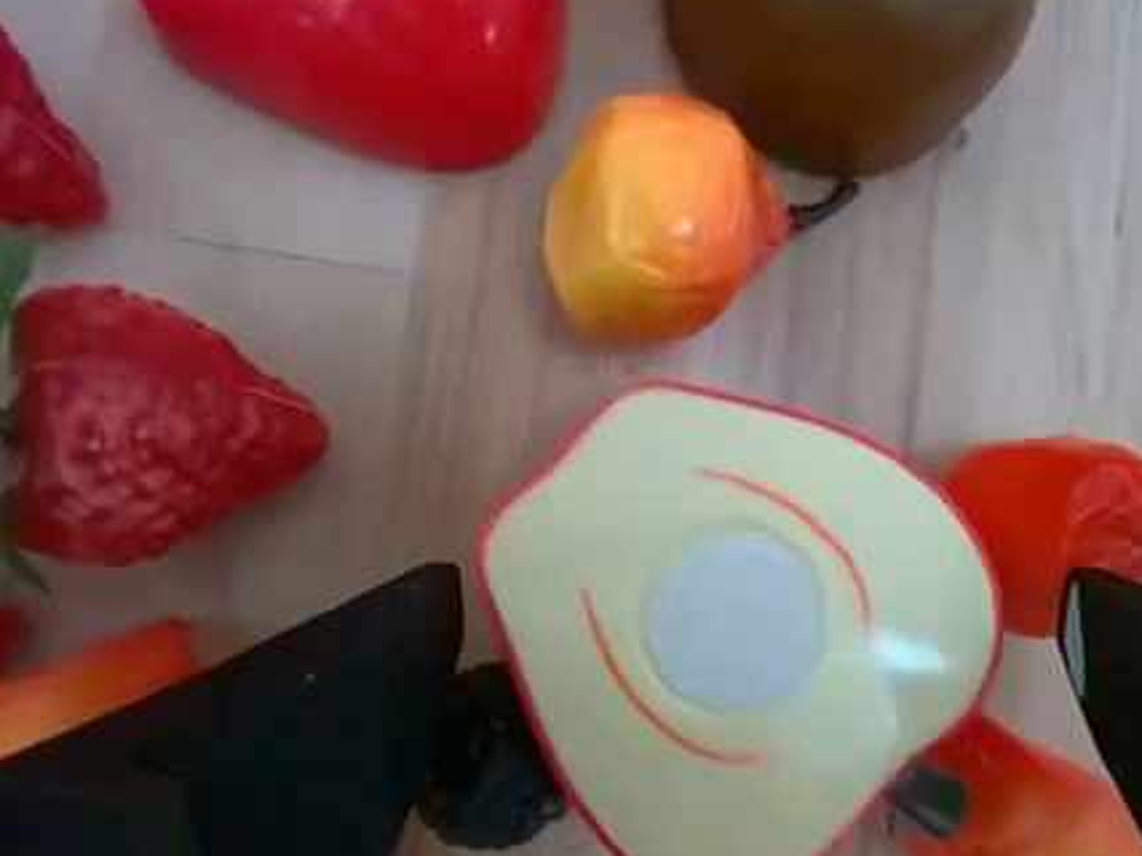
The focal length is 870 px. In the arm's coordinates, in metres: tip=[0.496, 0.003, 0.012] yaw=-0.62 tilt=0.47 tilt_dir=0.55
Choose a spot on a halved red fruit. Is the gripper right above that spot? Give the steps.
Halved red fruit: pixel (736, 635)
Where the gripper would land: (766, 599)
Gap right in the image ≈ -0.008 m
Gap up in the image ≈ -0.003 m
Image right, in the arm's axes = (cos(yaw), sin(yaw)) = (cos(-0.62), sin(-0.62)) = (0.814, -0.581)
Image up, in the arm's axes = (-sin(yaw), cos(yaw)) = (0.581, 0.814)
Move = gap right * image right + gap up * image up = -0.008 * (0.814, -0.581) + (-0.003) * (0.581, 0.814) = (-0.008, 0.002) m
Target = tip + move = (0.496, 0.003) + (-0.008, 0.002) = (0.488, 0.005) m
Distance to move = sqrt((-0.008)^2 + 0.002^2) = 0.008 m
Lined up (within 0.02 m)? 0.008 < 0.02, so yes
